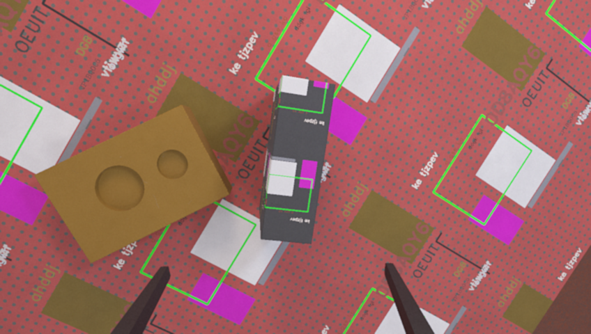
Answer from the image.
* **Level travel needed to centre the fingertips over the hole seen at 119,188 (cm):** 12.7
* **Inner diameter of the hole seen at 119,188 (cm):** 4.1
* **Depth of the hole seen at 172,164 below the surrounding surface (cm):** 0.5
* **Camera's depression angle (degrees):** 80
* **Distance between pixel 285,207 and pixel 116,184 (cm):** 16.0
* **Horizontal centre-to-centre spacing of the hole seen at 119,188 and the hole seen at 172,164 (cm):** 5.0
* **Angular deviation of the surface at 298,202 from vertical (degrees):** 90
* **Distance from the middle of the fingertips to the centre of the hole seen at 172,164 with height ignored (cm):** 8.7
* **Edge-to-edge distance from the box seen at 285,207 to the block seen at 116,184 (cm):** 3.0
